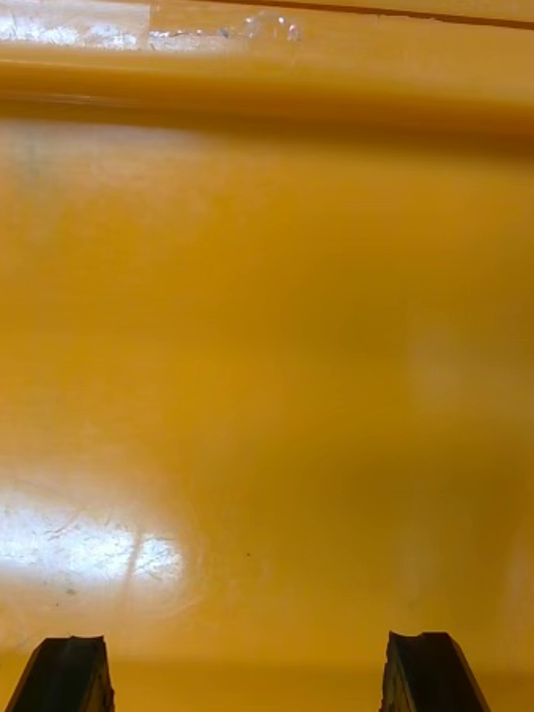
Prompt: What depth would a depth sensor at the camera report for pixel (194,544)? No need to be exact. Reply in plain English.
Response: That's 25 cm.

Prompt: Find the depth of pixel (405,623). No need to be exact. Reply in plain English.
Response: I'd say 26 cm.

Prompt: What's the distance to pixel (54,443) from the camera position? No need to be exact. Reply in plain English.
Response: Pixel (54,443) sits about 23 cm away.

Prompt: Find the distance between pixel (364,544) and the camera. No need to be exact. Reply in plain English.
Response: Roughly 25 cm from the viewpoint.

Prompt: I need to know: is pixel (98,49) nearer the camera than pixel (374,367) is?
Response: Yep

